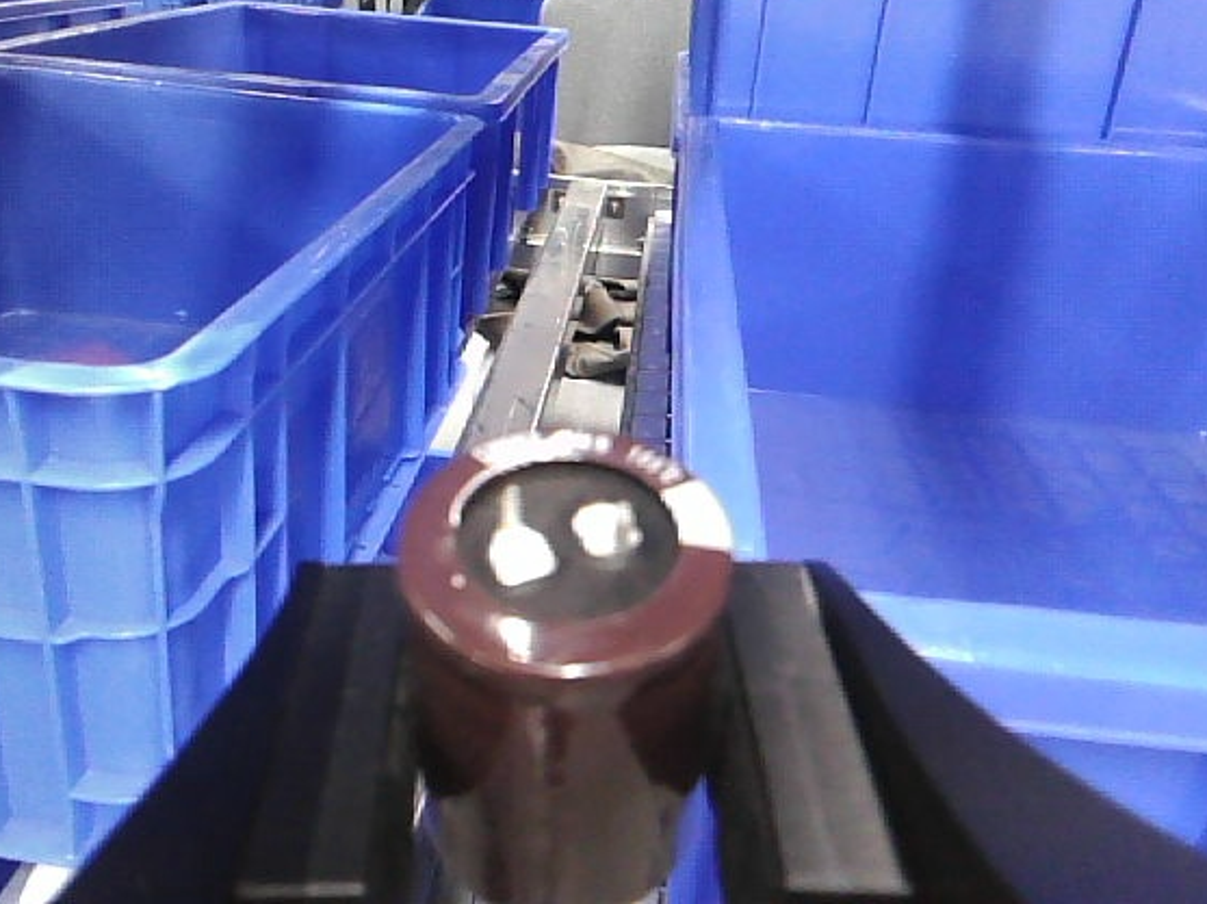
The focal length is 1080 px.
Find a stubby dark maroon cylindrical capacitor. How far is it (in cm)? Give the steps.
Position in the image: (564, 569)
Endpoints: (412, 667), (714, 667)
Size in pixels = 714 − 412 = 302 px
Real size ≈ 2.5 cm
Depth = focal length × real size / size in pixels = 1080 × 2.5 / 302 = 8.9 cm
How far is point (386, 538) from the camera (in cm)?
50.2
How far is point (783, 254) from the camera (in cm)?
61.8
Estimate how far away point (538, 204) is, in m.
1.129
